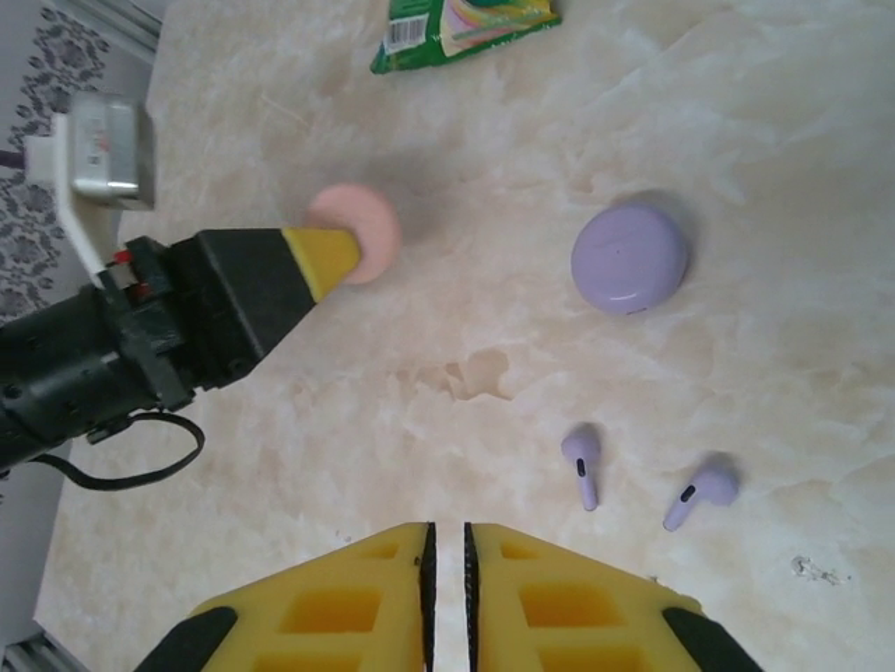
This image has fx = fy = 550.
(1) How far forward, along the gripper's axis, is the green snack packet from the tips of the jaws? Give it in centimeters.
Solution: ~31.5 cm
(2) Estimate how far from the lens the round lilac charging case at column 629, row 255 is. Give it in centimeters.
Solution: ~23.2 cm
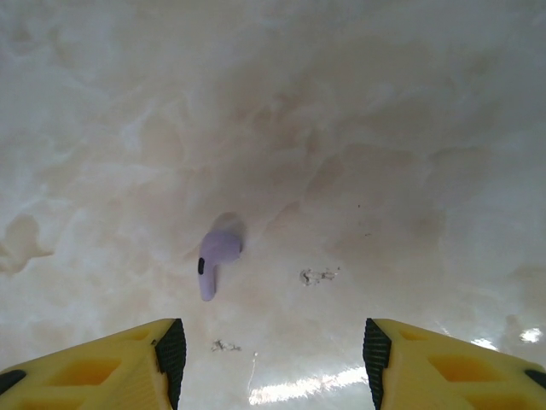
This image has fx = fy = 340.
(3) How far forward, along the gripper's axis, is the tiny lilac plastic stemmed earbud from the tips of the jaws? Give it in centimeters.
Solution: ~4.8 cm
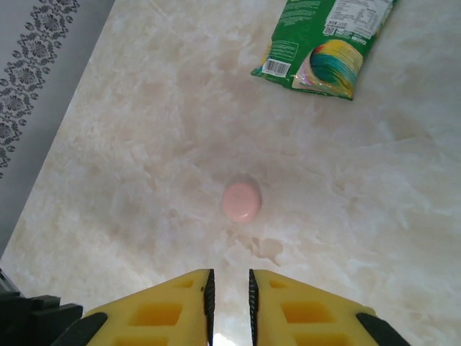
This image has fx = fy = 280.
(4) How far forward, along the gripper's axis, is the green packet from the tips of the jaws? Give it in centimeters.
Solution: ~29.3 cm
